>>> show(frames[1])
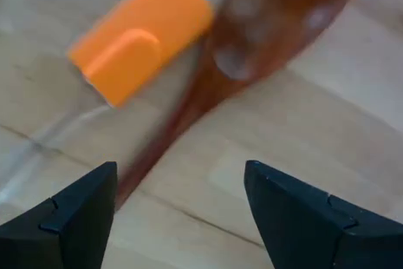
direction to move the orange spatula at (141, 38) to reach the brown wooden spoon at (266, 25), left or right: right
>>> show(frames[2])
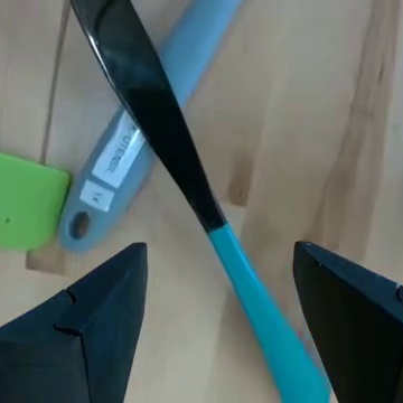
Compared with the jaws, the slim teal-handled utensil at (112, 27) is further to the left in the image.
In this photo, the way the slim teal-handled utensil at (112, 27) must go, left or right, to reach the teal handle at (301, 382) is right.
